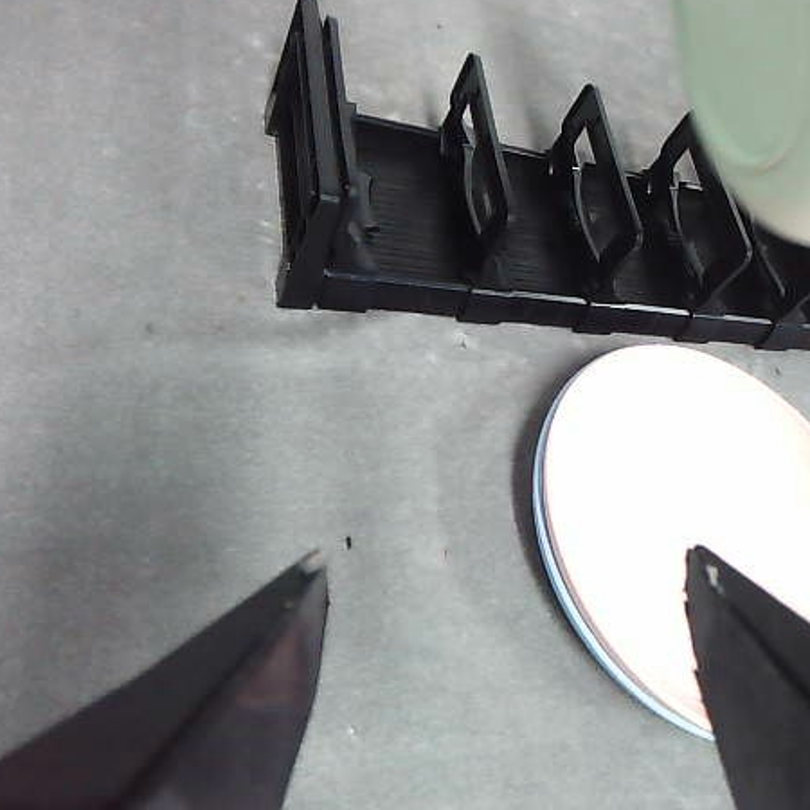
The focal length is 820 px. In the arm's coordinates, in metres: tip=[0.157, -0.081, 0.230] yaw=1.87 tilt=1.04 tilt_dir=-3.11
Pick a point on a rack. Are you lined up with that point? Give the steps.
Rack: pixel (445, 220)
Spot straight below the gripper: (255, 797)
Error right in the image ≈ 0.046 m
Error up in the image ≈ 0.277 m
Image right, in the arm's axes = (cos(yaw), sin(yaw)) = (cos(1.87), sin(1.87)) = (-0.295, 0.956)
Image up, in the arm's axes = (-sin(yaw), cos(yaw)) = (-0.956, -0.295)
Move = error right × image right + error up × image up = 0.046 × (-0.295, 0.956) + 0.277 × (-0.956, -0.295) = (-0.278, -0.038) m
Target = tip + move = (0.157, -0.081) + (-0.278, -0.038) = (-0.121, -0.119) m
Length of the move = √((-0.278)² + (-0.038)²) = 0.281 m
Lined up (within 0.02 m)? 0.281 ≥ 0.02, so no
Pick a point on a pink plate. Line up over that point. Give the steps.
Pink plate: pixel (668, 454)
Spot straight below the gripper: (255, 797)
Error right in the image ≈ 0.185 m
Error up in the image ≈ 0.174 m
Image right, in the arm's axes = (cos(yaw), sin(yaw)) = (cos(1.87), sin(1.87)) = (-0.295, 0.956)
Image up, in the arm's axes = (-sin(yaw), cos(yaw)) = (-0.956, -0.295)
Move = error right × image right + error up × image up = 0.185 × (-0.295, 0.956) + 0.174 × (-0.956, -0.295) = (-0.221, 0.126) m
Target = tip + move = (0.157, -0.081) + (-0.221, 0.126) = (-0.064, 0.045) m
Length of the move = √((-0.221)² + 0.126²) = 0.254 m
Lined up already (within 0.02 m)? 0.254 ≥ 0.02, so no
